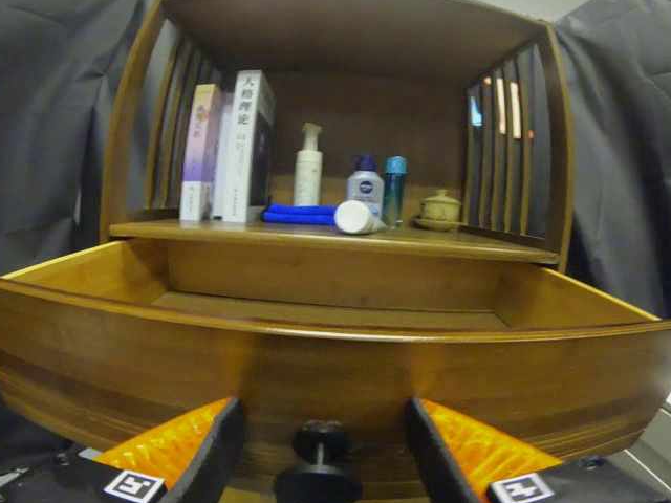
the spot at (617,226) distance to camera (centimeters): 82.8
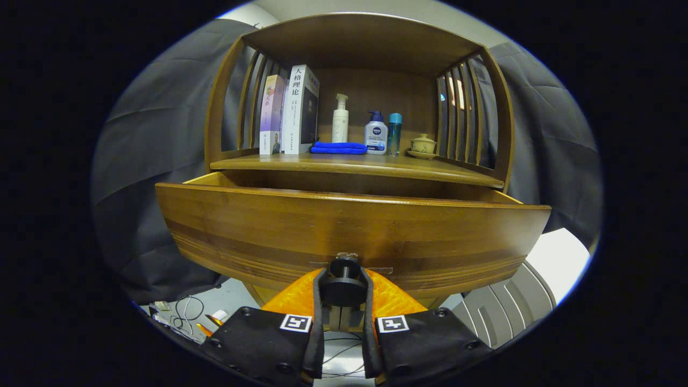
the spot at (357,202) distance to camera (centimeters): 13.1
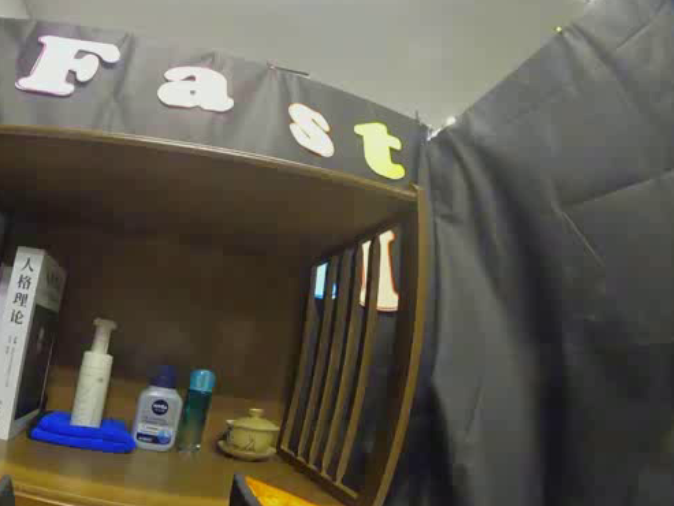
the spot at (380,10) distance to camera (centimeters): 216.7
